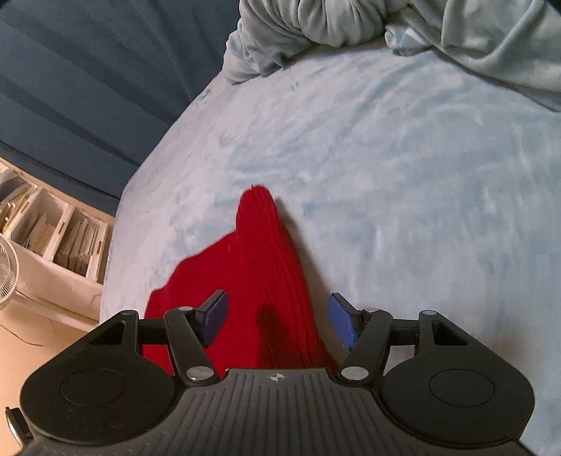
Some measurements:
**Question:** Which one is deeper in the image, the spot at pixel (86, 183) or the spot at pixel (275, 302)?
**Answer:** Probably the spot at pixel (86, 183).

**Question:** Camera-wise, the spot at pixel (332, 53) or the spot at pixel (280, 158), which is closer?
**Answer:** The spot at pixel (280, 158) is closer to the camera.

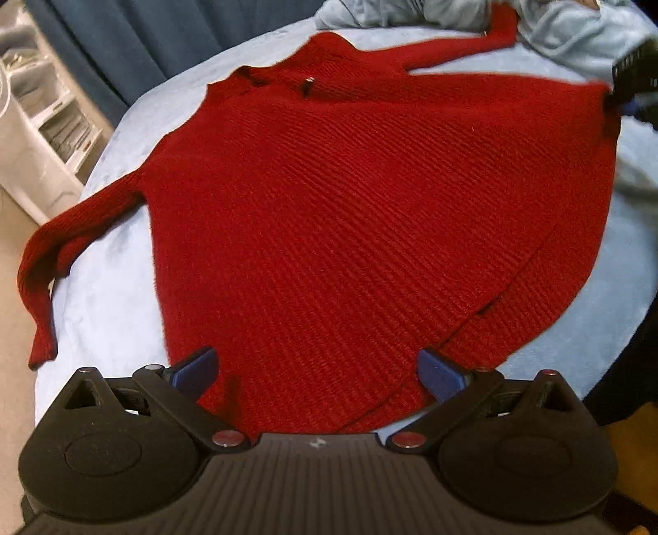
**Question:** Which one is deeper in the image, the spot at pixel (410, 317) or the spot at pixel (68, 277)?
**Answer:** Probably the spot at pixel (68, 277).

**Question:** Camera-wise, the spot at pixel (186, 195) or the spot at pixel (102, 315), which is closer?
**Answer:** The spot at pixel (102, 315) is closer to the camera.

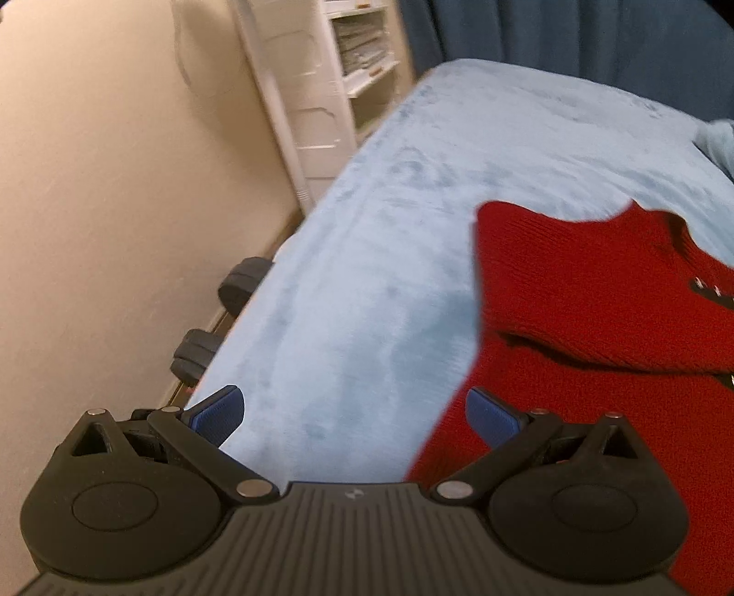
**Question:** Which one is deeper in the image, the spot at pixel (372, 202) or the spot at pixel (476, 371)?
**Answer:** Probably the spot at pixel (372, 202).

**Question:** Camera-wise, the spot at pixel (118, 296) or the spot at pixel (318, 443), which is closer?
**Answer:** The spot at pixel (318, 443) is closer to the camera.

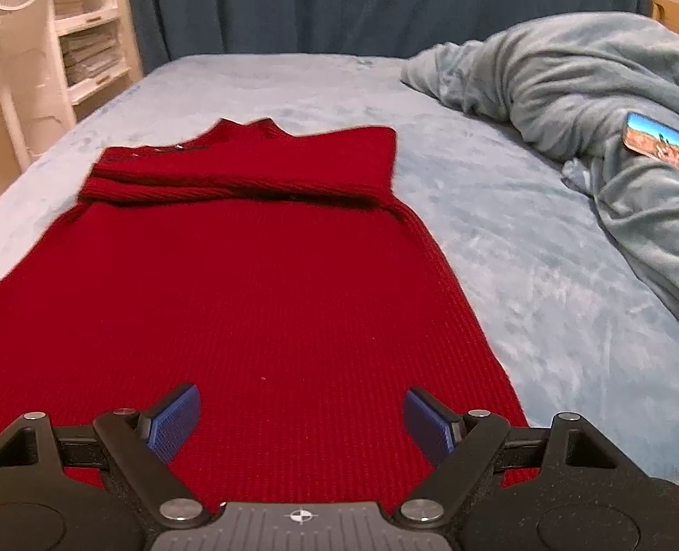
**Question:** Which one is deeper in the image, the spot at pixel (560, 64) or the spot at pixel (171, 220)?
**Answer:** Probably the spot at pixel (560, 64).

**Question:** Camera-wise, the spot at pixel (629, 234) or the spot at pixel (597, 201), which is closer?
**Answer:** The spot at pixel (629, 234) is closer to the camera.

